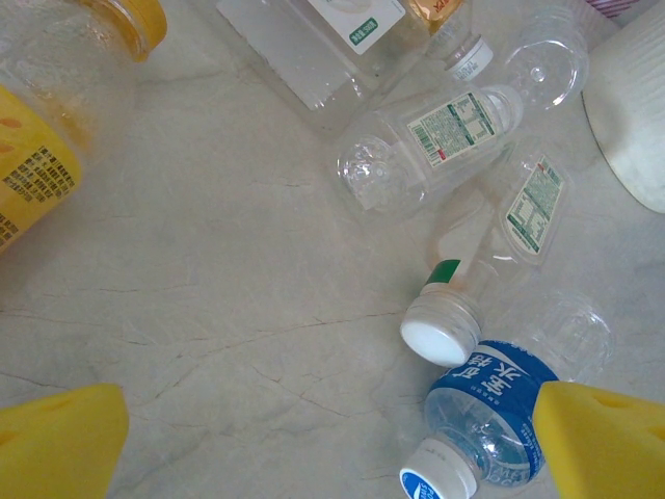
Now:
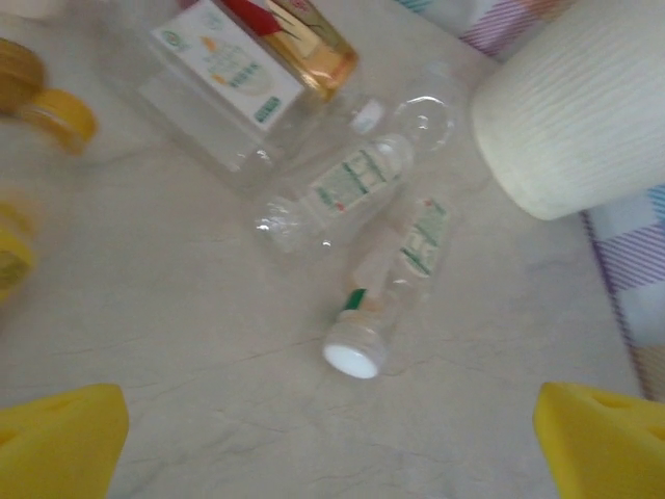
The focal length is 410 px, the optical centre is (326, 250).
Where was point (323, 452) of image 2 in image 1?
[389, 446]
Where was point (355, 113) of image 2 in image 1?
[458, 57]
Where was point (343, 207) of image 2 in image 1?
[446, 156]
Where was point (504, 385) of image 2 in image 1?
hidden
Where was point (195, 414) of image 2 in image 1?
[248, 381]
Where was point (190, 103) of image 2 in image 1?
[274, 16]
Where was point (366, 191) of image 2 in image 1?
[472, 142]
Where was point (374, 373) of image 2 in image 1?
[462, 361]
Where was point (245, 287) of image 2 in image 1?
[316, 243]
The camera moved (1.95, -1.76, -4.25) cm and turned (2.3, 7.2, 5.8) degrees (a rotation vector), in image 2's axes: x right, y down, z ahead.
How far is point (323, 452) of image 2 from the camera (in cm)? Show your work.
In image 1: (389, 446)
Lens distortion: small
With the camera's turn undone = (389, 446) rotated by (-2.3, -7.2, -5.8) degrees = (358, 459)
Disparity in x = 358 - 323 = 35 px
Pixels from centre = 358 - 326 = 32 px
Depth = (focal length * move right - pixels from centre * move ahead) / disparity = (410 * 1.95 - 32 * (-4.25)) / 35 = (799.5 - (-136)) / 35 = 935.5 / 35 = 26.7 cm
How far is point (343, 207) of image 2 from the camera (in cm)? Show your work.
In image 1: (446, 156)
Lens distortion: small
With the camera's turn undone = (446, 156) rotated by (-2.3, -7.2, -5.8) degrees = (382, 167)
Disparity in y = 167 - 207 = -40 px
Pixels from centre = 167 - 250 = -83 px
Depth = (focal length * move down - pixels from centre * move ahead) / disparity = (410 * (-1.76) - (-83) * (-4.25)) / (-40) = (-721.6 - 352.75) / (-40) = -1074.35 / (-40) = 26.9 cm
